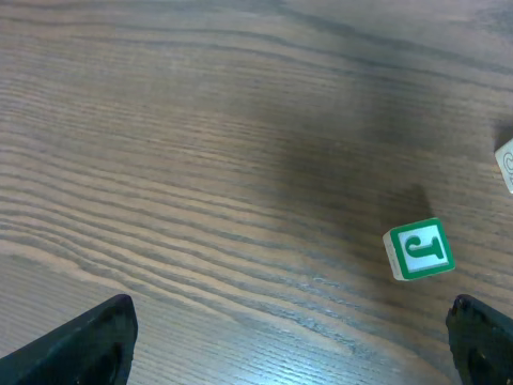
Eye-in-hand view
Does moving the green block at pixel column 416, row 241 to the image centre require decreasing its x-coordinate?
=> Yes
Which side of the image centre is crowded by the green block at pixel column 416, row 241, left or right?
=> Right
